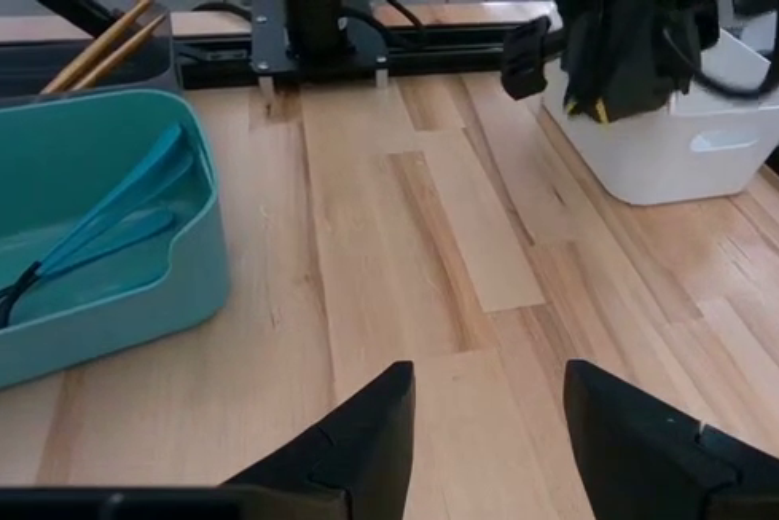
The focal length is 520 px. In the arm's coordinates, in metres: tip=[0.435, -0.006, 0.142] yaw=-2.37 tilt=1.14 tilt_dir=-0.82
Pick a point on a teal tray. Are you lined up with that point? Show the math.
Teal tray: at (35, 158)
Where the gripper would land if lowered vertically: below the picture
Offset right in the picture ≈ -0.252 m
Offset up in the picture ≈ 0.203 m
Picture right, in the arm's axes = (cos(yaw), sin(yaw)) = (cos(-2.37), sin(-2.37)) = (-0.717, -0.697)
Picture up, in the arm's axes = (-sin(yaw), cos(yaw)) = (0.697, -0.717)
Move = offset right × picture right + offset up × picture up = -0.252 × (-0.717, -0.697) + 0.203 × (0.697, -0.717) = (0.322, 0.030) m
New position = tip + move = (0.435, -0.006) + (0.322, 0.030) = (0.757, 0.024) m
Distance to move = √(0.322² + 0.030²) = 0.323 m
Lined up (within 0.02 m)? 0.323 ≥ 0.02, so no
